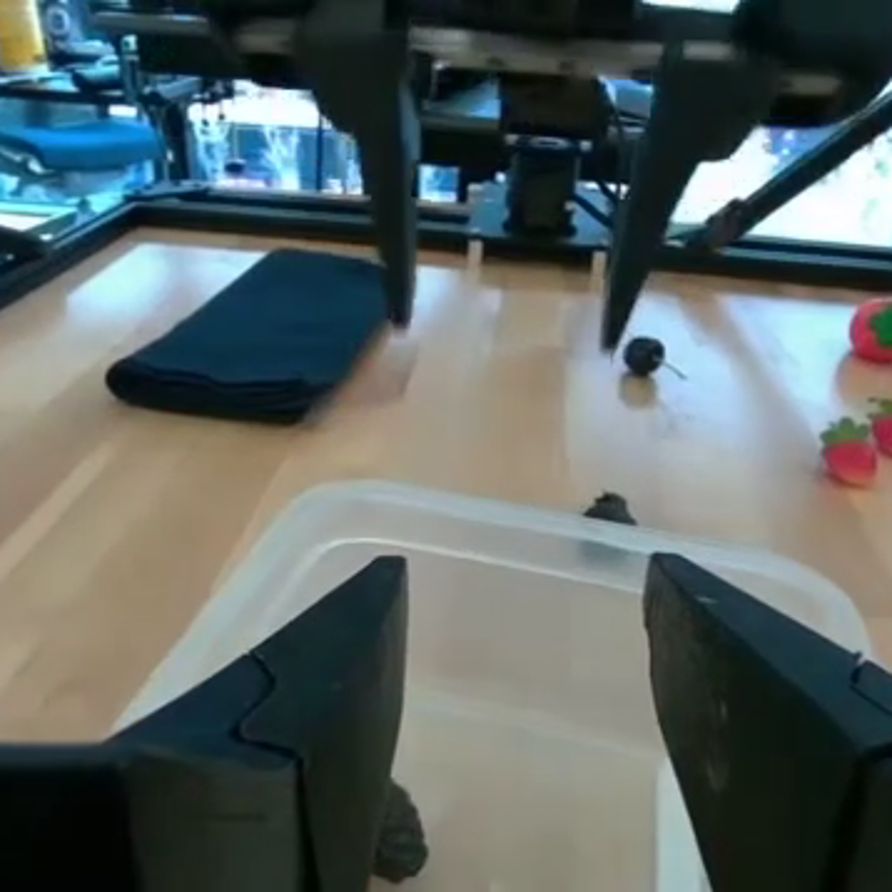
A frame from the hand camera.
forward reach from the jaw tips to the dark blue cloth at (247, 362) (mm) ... 361
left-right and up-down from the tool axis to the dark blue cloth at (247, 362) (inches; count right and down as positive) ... -5.2, 2.1
